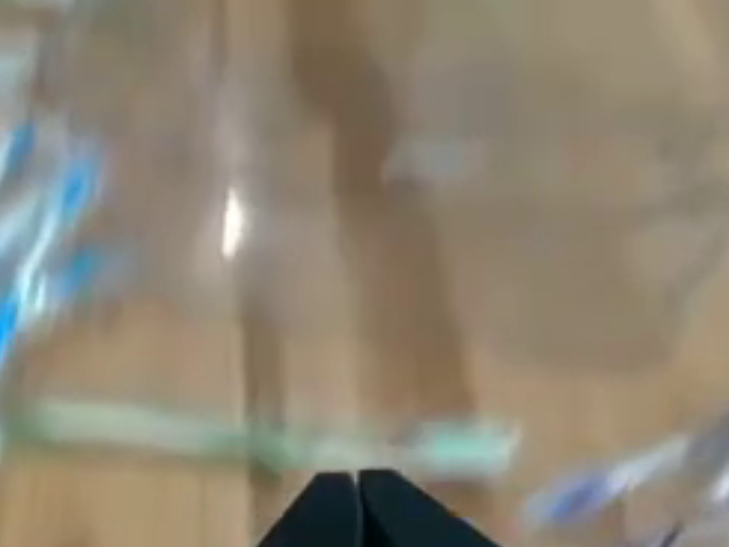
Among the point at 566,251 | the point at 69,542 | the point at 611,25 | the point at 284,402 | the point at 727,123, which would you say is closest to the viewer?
the point at 69,542

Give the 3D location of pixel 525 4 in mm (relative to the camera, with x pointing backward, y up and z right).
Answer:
(-508, 136, 80)

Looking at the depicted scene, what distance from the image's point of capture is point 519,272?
402 mm

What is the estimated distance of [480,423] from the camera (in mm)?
357

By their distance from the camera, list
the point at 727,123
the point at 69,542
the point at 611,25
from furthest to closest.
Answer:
the point at 611,25 > the point at 727,123 > the point at 69,542

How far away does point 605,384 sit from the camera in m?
0.37

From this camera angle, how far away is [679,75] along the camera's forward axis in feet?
1.56

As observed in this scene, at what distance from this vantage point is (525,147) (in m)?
0.45

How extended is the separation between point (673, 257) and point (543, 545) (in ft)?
0.47

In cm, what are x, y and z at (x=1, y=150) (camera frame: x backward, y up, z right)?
(-43.1, 5.6, -16.5)

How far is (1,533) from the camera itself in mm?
323

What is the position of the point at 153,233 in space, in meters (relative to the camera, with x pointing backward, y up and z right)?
(-0.410, 0.017, -0.091)

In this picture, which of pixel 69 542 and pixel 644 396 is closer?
pixel 69 542

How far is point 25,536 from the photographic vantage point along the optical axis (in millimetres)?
323

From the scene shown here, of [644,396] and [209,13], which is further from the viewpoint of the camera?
[209,13]

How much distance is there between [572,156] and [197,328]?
0.18m

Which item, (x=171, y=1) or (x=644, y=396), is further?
(x=171, y=1)

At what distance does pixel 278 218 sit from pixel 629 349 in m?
0.15

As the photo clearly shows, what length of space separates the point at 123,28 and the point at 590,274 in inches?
10.49

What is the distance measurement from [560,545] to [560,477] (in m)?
0.03

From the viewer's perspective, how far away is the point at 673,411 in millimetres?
362

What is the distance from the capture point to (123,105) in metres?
0.46

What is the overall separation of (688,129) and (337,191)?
6.39 inches
